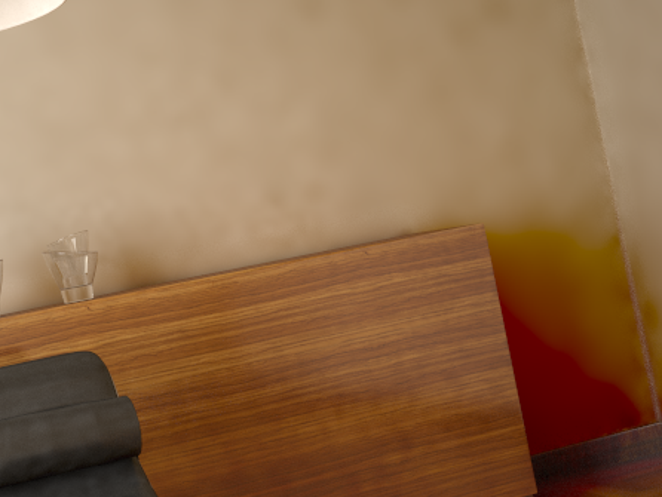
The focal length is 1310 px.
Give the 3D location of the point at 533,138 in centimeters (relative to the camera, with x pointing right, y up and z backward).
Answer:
(69, 38, -459)

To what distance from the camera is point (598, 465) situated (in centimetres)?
460

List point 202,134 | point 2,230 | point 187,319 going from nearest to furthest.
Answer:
point 187,319
point 2,230
point 202,134

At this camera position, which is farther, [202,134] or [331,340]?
[202,134]

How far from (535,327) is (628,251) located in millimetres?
451

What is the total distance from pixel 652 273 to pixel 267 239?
1355 millimetres

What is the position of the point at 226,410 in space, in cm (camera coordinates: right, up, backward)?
(-29, -44, -361)

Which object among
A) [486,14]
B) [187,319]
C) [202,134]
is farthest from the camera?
[486,14]

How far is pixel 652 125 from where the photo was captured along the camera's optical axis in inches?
175

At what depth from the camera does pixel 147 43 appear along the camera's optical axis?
13.3ft

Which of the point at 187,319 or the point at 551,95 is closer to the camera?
the point at 187,319

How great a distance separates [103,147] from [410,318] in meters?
1.06

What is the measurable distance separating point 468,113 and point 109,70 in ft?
4.10

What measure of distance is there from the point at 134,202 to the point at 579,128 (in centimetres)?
163

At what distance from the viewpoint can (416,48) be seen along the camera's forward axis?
174 inches

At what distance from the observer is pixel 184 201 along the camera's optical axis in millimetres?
4062

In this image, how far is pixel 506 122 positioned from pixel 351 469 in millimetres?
1424

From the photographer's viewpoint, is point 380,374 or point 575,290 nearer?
point 380,374

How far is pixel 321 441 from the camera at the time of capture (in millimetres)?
3721

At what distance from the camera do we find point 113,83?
399cm

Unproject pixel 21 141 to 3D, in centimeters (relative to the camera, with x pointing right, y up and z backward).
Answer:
(-93, 32, -386)

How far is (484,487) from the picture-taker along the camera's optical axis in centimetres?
392

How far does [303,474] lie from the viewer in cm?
369
